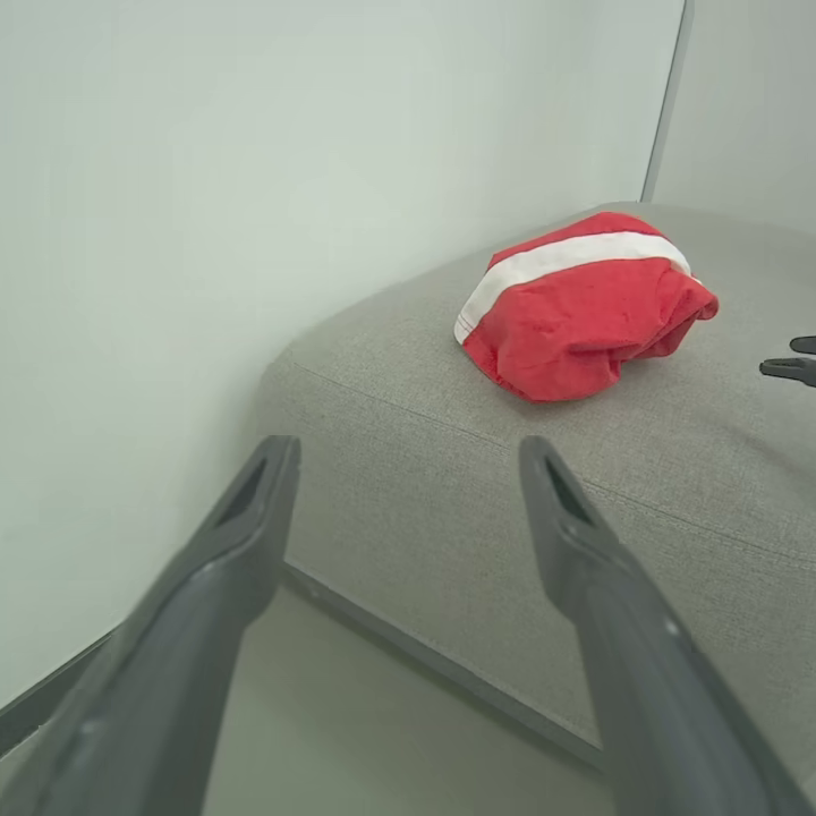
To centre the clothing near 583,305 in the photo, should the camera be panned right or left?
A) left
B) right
B)

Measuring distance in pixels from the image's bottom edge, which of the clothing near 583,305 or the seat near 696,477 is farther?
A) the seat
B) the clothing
B)

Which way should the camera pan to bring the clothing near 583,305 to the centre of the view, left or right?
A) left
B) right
B)

